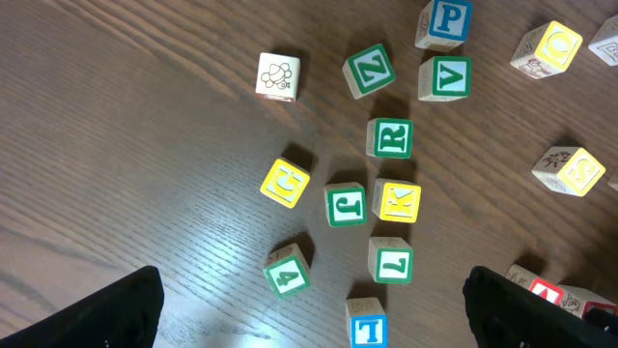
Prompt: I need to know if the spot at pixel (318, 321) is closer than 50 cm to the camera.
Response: Yes

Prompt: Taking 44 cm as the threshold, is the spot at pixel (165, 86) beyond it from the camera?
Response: No

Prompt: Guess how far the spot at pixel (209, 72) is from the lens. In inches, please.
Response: About 10.4 in

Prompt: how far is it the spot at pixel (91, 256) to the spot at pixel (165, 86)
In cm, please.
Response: About 16.5 cm

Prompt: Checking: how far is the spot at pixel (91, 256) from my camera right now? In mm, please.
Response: About 277 mm

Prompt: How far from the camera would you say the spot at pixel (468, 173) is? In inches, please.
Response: About 11.0 in

